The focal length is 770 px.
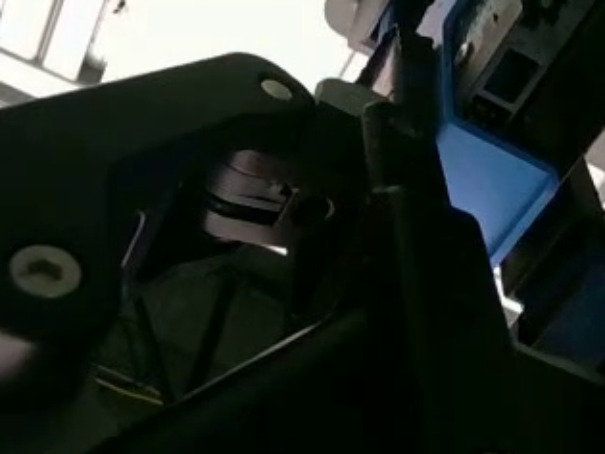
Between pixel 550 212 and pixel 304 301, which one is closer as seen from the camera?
pixel 304 301

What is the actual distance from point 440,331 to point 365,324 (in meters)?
0.011

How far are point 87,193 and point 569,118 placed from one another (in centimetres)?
6.9

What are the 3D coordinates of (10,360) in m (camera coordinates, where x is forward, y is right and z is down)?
(0.066, -0.023, 0.010)

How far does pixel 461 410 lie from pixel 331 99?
60 millimetres

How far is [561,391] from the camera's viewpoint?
0.085 meters

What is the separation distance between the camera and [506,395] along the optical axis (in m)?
0.072

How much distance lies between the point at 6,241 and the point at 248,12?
219 millimetres

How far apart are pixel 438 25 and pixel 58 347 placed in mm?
96

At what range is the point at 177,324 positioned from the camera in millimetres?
1400

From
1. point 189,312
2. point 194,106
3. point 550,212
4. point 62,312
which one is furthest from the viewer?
point 189,312

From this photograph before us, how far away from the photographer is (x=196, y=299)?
1422mm

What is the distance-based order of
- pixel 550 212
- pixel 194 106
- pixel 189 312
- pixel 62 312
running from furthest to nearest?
pixel 189 312 > pixel 550 212 > pixel 194 106 > pixel 62 312

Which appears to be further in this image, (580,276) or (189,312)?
(189,312)

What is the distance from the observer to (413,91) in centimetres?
12.2

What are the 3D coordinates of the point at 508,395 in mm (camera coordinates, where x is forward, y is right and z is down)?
(72, 20, 16)

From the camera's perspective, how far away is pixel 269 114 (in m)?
0.102

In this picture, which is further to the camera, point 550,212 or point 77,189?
point 550,212

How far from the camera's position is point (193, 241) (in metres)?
0.107

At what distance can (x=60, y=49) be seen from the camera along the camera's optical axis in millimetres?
296

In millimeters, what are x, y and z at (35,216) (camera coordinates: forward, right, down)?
(75, -24, -1)

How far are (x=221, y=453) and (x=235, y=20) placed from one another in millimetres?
231

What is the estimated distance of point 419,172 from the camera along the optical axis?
0.104m
